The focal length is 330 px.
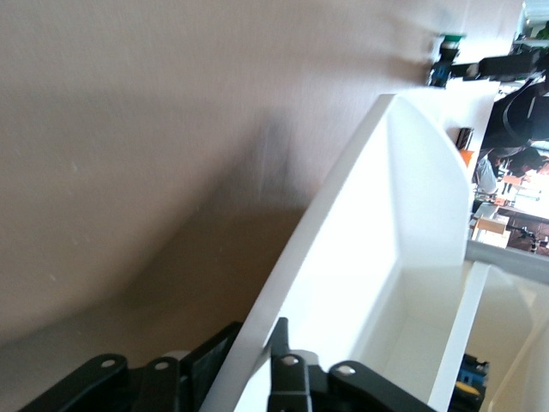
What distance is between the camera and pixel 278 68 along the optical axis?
0.779 ft

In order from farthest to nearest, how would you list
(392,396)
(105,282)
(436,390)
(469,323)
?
(469,323) > (436,390) > (105,282) > (392,396)

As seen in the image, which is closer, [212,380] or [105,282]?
[212,380]

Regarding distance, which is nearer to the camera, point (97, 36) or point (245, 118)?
point (97, 36)

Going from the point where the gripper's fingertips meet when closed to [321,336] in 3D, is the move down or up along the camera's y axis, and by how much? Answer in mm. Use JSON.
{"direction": "down", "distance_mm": 35}

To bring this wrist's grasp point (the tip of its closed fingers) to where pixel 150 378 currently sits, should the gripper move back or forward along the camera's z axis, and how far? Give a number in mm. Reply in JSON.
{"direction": "back", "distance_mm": 61}

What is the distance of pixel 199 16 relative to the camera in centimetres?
17.7

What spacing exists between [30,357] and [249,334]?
0.11 m

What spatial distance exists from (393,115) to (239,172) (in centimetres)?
11.4

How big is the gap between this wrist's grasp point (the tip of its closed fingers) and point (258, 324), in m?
0.04

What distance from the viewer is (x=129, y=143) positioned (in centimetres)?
16.5

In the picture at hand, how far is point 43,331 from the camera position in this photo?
15.7 centimetres

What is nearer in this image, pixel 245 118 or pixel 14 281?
pixel 14 281

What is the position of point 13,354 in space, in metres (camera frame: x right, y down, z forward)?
(-0.119, 0.065, 0.149)

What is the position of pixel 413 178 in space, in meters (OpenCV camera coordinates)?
(0.112, -0.026, 0.272)

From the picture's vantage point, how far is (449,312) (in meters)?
0.32

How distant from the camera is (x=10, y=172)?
0.427ft

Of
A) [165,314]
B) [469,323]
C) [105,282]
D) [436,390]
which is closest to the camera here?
[105,282]

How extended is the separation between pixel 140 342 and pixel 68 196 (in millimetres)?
104

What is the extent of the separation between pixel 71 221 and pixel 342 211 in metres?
0.17

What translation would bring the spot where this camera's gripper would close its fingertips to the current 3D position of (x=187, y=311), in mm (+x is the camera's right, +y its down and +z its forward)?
(-52, 8, 65)

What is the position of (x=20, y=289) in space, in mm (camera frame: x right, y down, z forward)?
(-112, 35, 144)

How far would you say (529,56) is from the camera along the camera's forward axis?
0.45 metres

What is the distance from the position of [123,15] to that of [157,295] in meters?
0.15

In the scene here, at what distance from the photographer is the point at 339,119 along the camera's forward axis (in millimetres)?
328

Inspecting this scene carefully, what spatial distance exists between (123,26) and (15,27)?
0.04 meters

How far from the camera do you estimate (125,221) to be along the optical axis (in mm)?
175
